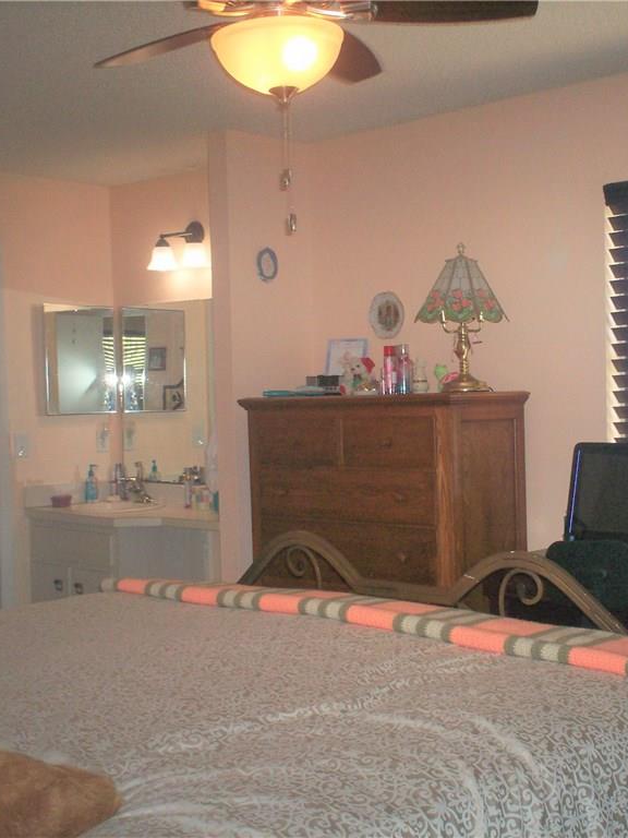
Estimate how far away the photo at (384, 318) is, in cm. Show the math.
Opposite edges: (386, 291), (386, 340)
Real size ≈ 20.6 cm
Apparent size = 340 - 291 = 49 px
Focal length ≈ 1160 px
Distance = focal length * real size / apparent size = 1160 * 20.6 / 49 = 487.7 cm
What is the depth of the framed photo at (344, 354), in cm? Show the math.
Opposite edges: (325, 354), (368, 354)
Real size ≈ 18.1 cm
Apparent size = 368 - 325 = 43 px
Distance = focal length * real size / apparent size = 1160 * 18.1 / 43 = 488.3 cm
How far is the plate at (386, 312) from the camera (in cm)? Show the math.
Opposite edges: (386, 291), (386, 340)
Real size ≈ 20.7 cm
Apparent size = 340 - 291 = 49 px
Distance = focal length * real size / apparent size = 1160 * 20.7 / 49 = 490.0 cm
